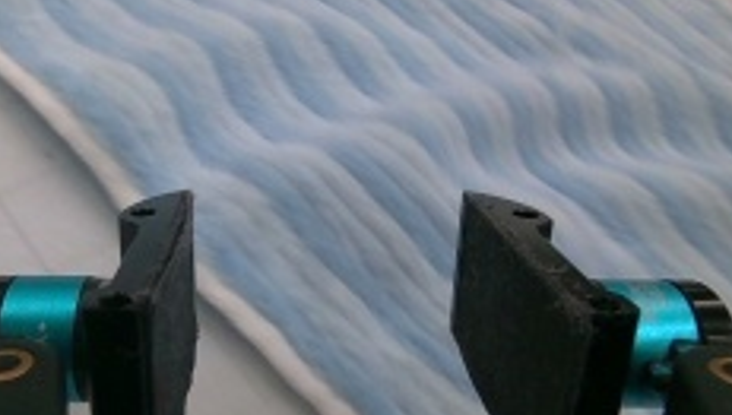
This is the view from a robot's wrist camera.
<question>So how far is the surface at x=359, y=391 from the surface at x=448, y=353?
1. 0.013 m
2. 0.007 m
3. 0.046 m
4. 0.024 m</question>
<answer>4.</answer>
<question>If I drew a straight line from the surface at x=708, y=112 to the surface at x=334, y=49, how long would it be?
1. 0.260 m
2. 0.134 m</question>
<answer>2.</answer>
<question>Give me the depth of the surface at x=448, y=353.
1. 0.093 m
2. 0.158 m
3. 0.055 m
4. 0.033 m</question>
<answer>2.</answer>
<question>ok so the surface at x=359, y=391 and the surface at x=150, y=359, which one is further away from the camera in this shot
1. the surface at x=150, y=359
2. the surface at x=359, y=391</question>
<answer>2.</answer>
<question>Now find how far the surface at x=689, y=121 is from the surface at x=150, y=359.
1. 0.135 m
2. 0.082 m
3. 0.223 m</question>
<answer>3.</answer>
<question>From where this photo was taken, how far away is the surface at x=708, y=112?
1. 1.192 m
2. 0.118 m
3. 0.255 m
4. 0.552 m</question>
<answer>3.</answer>
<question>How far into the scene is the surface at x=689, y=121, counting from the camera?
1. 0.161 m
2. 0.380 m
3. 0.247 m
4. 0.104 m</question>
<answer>3.</answer>
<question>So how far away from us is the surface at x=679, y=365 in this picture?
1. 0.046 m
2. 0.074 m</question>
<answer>2.</answer>
